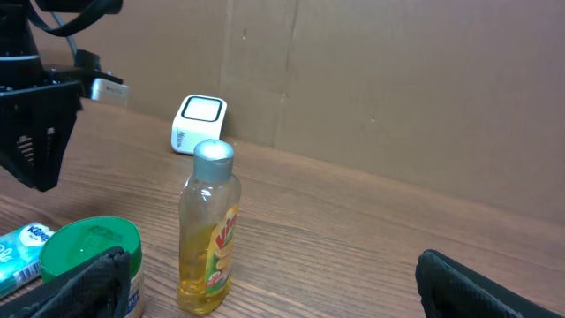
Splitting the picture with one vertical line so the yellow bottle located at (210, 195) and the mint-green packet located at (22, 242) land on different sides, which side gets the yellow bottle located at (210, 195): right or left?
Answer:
Right.
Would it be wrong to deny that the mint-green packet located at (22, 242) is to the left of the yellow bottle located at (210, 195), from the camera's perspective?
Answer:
Yes.
